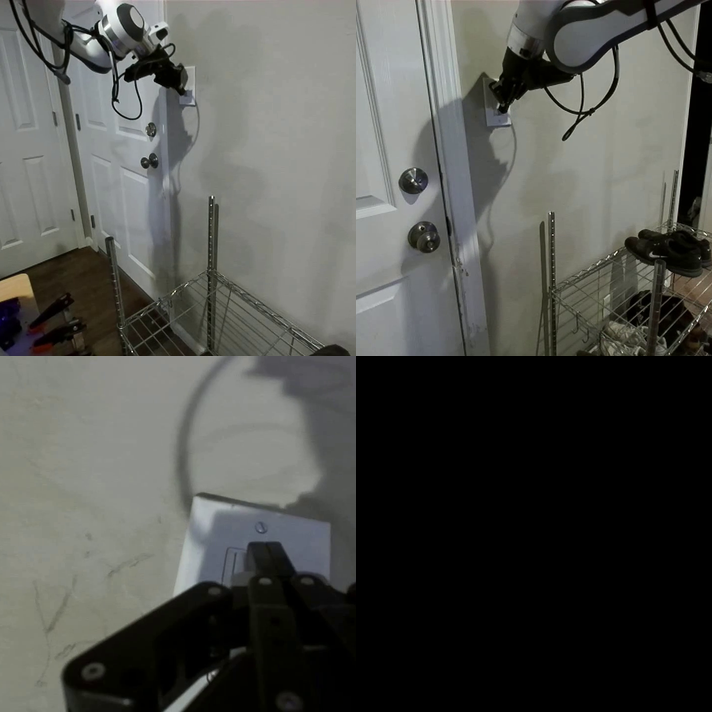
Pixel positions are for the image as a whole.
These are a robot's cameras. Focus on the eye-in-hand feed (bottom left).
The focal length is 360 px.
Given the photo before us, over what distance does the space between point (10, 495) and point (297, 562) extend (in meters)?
0.161

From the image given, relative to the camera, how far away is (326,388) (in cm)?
25.3

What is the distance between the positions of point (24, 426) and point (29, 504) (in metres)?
0.055

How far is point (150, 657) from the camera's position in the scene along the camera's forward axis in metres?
0.093

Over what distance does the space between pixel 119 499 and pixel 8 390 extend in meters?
0.106

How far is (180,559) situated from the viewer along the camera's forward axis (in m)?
0.196

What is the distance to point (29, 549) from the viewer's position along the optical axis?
7.72 inches

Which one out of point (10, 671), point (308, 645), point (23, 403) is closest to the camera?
point (308, 645)

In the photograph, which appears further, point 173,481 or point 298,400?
point 298,400

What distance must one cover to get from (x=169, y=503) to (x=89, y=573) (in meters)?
0.059

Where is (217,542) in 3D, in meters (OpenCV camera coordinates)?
(0.021, 0.004, 0.193)

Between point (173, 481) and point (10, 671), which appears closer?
point (10, 671)

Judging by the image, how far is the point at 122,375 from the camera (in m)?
0.248

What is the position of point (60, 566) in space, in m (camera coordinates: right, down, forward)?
(-0.061, 0.017, 0.193)

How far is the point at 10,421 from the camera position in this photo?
0.750 ft

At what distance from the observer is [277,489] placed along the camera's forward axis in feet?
0.711

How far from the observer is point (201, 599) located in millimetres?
116

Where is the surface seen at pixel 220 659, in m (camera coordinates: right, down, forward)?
(0.014, 0.043, 0.123)

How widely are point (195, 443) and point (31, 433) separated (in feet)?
0.326

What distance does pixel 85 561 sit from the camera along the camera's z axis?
194 millimetres

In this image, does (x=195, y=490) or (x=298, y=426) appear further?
(x=298, y=426)

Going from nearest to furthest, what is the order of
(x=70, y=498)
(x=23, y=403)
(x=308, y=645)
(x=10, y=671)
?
1. (x=308, y=645)
2. (x=10, y=671)
3. (x=70, y=498)
4. (x=23, y=403)
